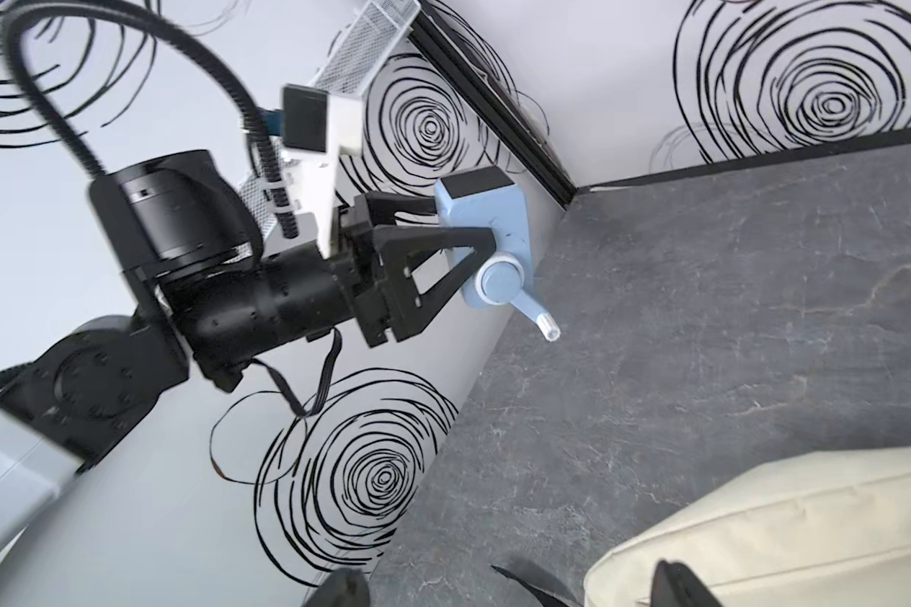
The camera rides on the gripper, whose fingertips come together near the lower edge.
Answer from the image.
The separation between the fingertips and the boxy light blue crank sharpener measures 24.8 centimetres.
